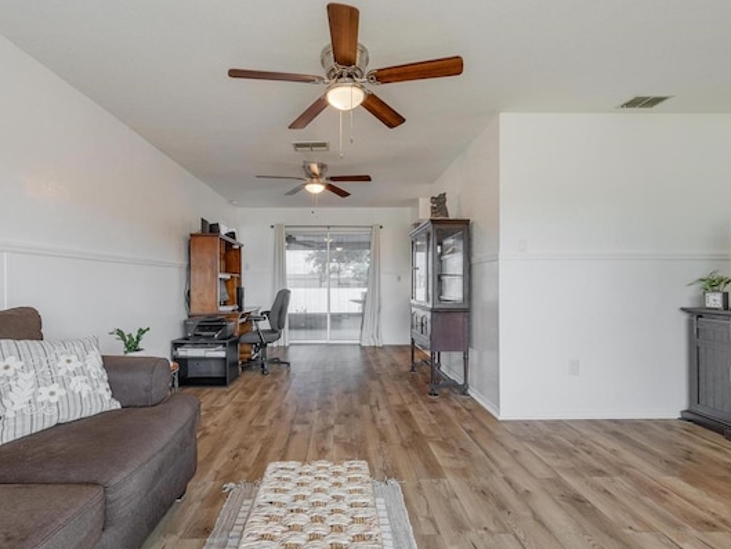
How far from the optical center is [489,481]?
234cm

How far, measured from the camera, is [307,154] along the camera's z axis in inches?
172

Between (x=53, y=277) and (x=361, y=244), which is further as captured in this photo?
(x=361, y=244)

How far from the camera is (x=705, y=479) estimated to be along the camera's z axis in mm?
2433

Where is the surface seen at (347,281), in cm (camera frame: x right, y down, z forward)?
(-34, 13, 752)

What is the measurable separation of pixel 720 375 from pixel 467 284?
6.50 feet

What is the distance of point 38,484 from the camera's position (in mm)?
1223

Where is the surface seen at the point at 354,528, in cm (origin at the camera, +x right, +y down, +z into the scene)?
(-4, 79, 128)

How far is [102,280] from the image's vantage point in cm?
316

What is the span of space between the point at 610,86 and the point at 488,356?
2247 millimetres

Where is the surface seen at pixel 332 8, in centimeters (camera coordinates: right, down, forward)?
(-14, -109, 172)

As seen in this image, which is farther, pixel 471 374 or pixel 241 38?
pixel 471 374

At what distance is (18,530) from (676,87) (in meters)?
4.17

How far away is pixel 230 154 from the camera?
4.32m

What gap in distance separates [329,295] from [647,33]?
5.83m

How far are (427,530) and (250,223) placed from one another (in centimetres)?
637

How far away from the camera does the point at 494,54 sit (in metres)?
2.56

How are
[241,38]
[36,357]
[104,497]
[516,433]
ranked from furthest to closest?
[516,433] > [241,38] > [36,357] > [104,497]

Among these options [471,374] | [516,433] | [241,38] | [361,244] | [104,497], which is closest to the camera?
[104,497]

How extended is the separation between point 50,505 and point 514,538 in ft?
5.73

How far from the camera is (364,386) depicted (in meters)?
4.47

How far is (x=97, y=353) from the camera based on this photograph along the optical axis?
1947 mm
